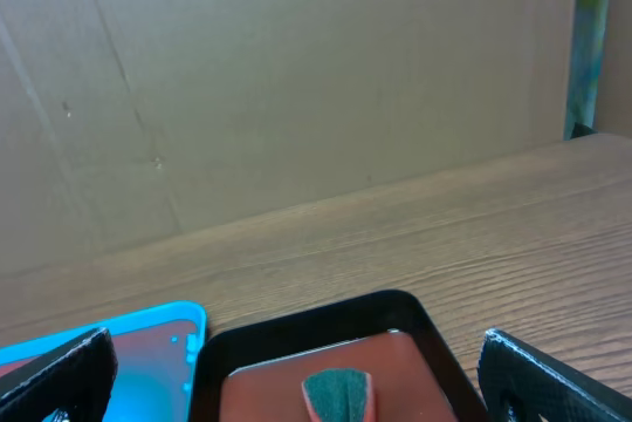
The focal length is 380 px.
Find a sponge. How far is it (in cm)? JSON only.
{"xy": [338, 388], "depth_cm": 26.7}
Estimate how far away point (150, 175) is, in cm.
60.7
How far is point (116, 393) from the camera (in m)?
0.344
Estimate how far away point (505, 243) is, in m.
0.418
